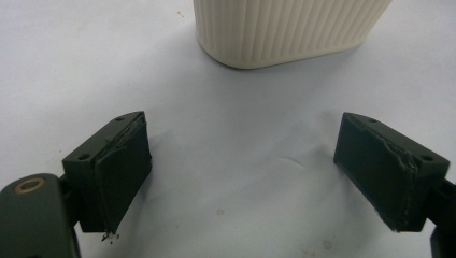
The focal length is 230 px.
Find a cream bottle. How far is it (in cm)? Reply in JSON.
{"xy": [285, 27], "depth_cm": 10.1}
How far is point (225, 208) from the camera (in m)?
0.092
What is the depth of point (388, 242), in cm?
8.9
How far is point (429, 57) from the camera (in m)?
0.128
